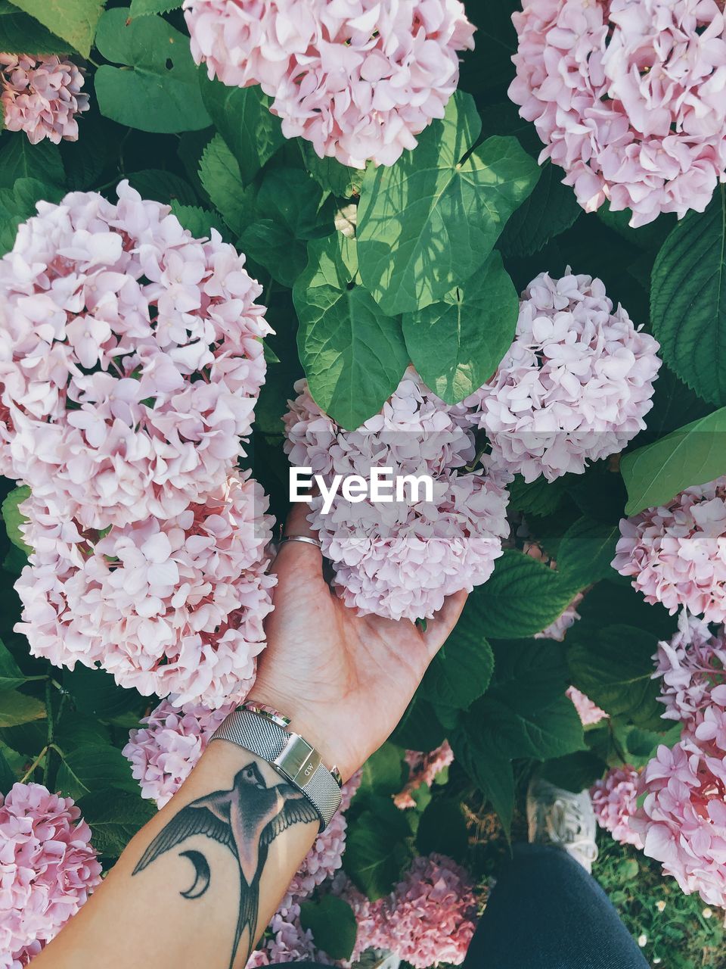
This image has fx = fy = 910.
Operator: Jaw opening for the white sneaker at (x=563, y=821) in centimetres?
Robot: 9.0 cm
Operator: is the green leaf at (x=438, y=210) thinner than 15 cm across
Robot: Yes
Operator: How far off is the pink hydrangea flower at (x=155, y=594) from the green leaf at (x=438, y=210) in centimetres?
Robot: 20.3 cm
